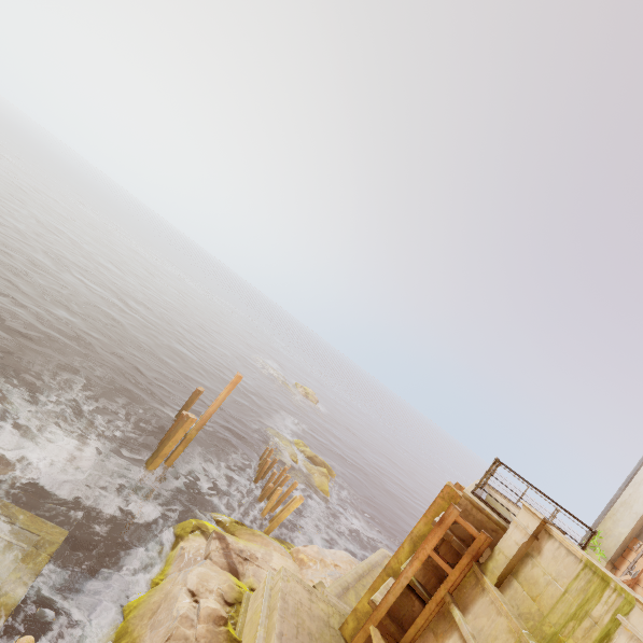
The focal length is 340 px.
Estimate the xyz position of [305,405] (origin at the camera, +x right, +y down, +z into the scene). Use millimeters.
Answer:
(-2267, 12027, 48588)

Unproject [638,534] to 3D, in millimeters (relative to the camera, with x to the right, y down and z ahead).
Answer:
(8904, 6019, 9552)

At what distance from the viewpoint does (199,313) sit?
194 feet

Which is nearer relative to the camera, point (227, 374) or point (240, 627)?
point (240, 627)

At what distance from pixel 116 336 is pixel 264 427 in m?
14.2

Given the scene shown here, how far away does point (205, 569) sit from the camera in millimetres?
10204

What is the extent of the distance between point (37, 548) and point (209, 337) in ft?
131

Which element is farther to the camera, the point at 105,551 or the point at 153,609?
the point at 105,551

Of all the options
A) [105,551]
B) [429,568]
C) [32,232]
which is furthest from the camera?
[32,232]

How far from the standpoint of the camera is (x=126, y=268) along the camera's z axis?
5175 cm

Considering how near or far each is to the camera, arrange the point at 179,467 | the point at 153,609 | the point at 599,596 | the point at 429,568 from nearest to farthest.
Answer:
the point at 599,596
the point at 429,568
the point at 153,609
the point at 179,467

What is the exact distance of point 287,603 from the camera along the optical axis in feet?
28.1

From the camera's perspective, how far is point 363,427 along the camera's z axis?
227 feet

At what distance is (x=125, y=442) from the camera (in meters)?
16.4

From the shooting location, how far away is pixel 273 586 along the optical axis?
931cm

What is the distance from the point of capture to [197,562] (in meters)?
10.7

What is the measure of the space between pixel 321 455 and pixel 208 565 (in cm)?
2533

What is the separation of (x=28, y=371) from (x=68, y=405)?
262 centimetres

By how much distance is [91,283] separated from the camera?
3419cm

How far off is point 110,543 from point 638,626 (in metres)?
13.5

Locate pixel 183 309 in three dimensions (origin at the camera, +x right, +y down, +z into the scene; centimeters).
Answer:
(-2119, -168, 5312)

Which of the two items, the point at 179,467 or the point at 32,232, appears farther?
the point at 32,232

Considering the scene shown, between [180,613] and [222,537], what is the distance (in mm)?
3614
